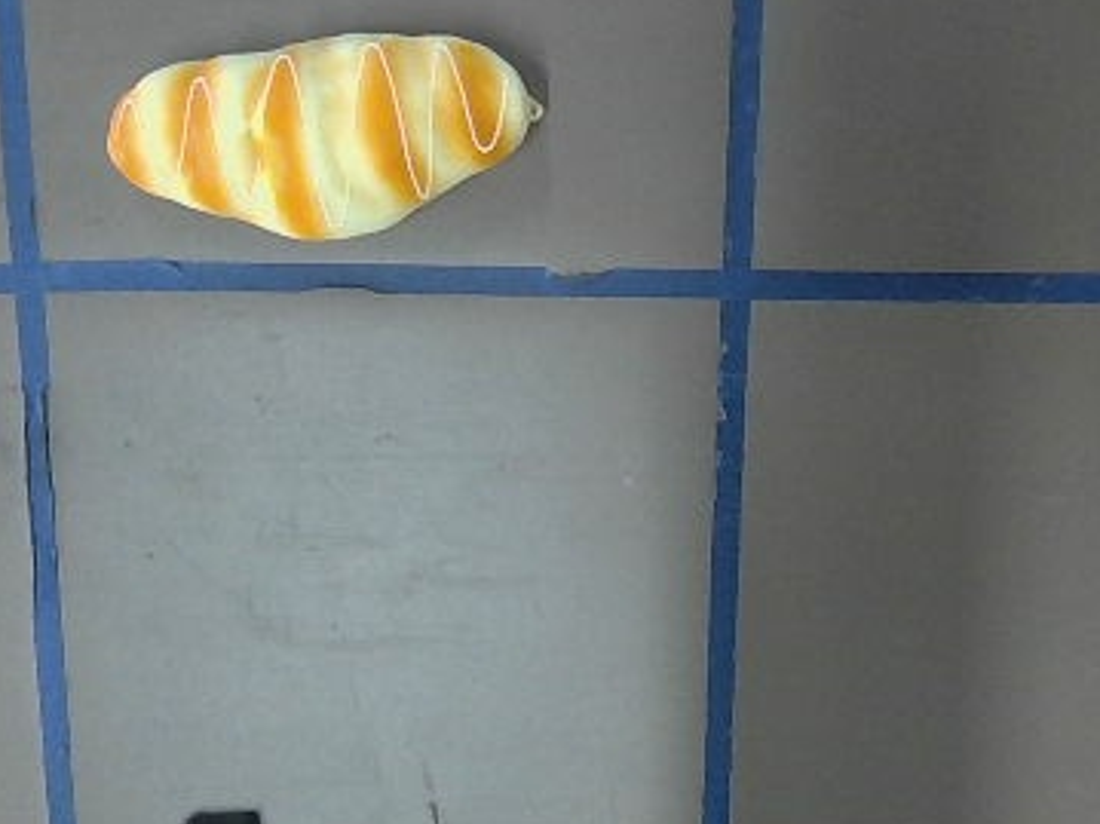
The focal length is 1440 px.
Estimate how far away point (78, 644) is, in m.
0.515
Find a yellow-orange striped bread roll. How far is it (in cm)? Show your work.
Location: (314, 142)
Opposite edges: (124, 173), (535, 104)
Size in the image = √((535 - 124)² + (173 - 104)²) = 417 px
Actual size ≈ 13.3 cm
Depth = focal length × actual size / size in the image = 1440 × 13.3 / 417 = 45.9 cm
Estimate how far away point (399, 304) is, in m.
0.485
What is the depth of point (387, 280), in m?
0.484
